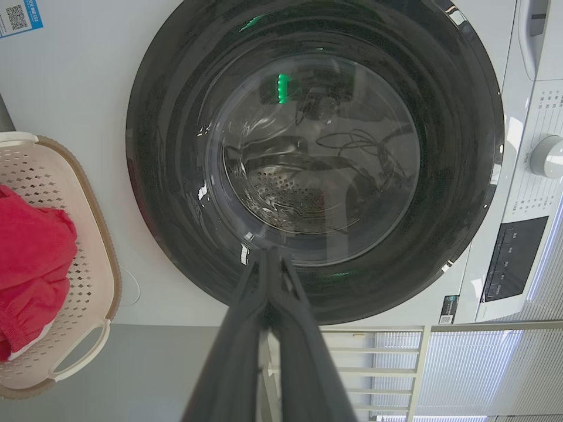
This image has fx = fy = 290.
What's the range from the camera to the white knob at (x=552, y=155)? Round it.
13 inches
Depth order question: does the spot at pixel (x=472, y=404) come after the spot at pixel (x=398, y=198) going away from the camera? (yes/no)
Yes
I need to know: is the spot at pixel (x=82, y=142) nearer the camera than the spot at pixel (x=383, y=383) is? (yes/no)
Yes
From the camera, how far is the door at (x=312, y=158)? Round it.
16 inches
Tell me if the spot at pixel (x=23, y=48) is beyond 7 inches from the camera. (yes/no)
Yes
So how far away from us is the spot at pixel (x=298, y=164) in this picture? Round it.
16 inches
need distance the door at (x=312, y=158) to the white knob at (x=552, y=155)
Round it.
11 inches
